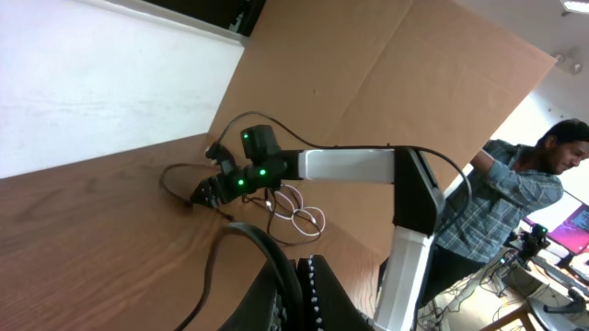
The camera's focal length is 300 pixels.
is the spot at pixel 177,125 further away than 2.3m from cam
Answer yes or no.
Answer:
no
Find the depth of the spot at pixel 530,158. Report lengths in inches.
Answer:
Looks like 52.1in.
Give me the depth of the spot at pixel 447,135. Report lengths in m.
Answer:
The camera is 0.911m from the spot at pixel 447,135.
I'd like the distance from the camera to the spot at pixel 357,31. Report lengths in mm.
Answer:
Somewhere near 914mm.
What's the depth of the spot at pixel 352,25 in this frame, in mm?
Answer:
Looks like 913mm.
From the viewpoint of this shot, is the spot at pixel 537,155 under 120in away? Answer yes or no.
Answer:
yes
